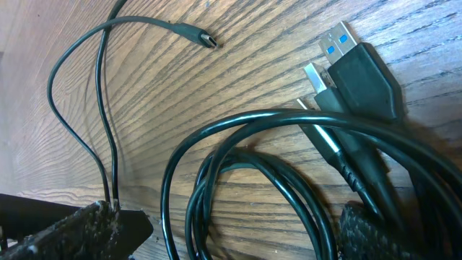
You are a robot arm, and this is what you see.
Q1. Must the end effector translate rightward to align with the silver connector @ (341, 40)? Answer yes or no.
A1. yes

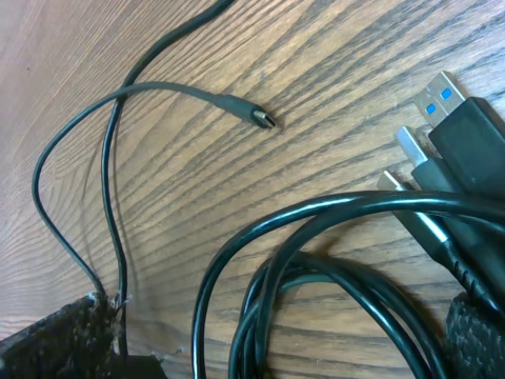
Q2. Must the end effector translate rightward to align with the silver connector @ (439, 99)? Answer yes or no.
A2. yes

